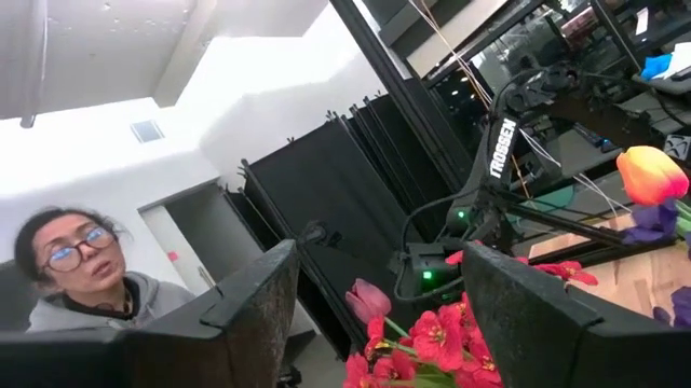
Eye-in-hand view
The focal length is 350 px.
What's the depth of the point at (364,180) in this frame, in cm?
275.4 cm

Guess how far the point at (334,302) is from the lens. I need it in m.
2.509 m

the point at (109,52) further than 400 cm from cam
No

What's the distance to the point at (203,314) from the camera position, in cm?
6.3 cm

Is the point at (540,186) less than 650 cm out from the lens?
Yes

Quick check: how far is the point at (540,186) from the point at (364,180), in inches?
73.2 in

